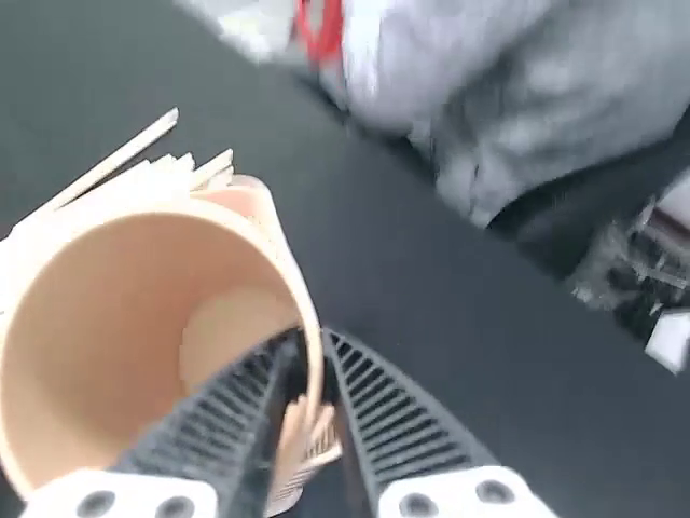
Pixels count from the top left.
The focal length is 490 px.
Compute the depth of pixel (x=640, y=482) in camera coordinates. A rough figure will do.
About 0.38 m
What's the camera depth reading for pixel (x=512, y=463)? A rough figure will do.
About 0.37 m
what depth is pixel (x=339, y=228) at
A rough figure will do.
About 0.45 m
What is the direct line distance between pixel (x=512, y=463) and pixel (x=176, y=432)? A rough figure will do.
About 0.34 m
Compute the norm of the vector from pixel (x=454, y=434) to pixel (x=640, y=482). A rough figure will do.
About 0.39 m
